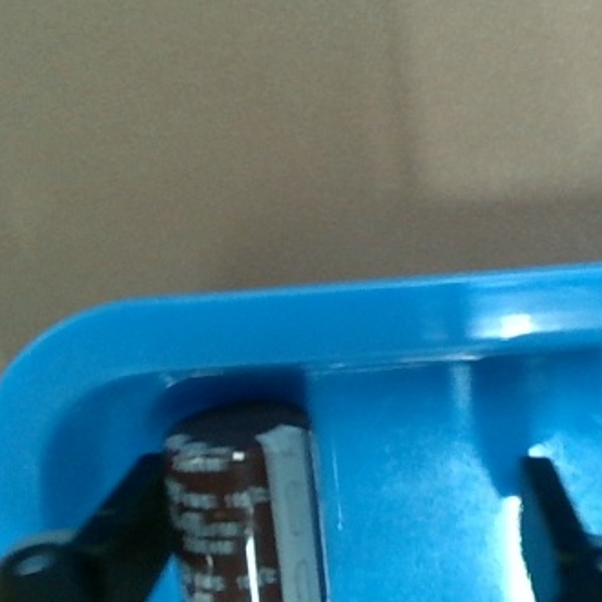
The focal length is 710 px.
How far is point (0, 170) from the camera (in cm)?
15.2
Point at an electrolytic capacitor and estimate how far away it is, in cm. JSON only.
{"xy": [241, 540], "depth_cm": 12.6}
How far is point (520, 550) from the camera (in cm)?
15.7
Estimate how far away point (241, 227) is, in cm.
15.3
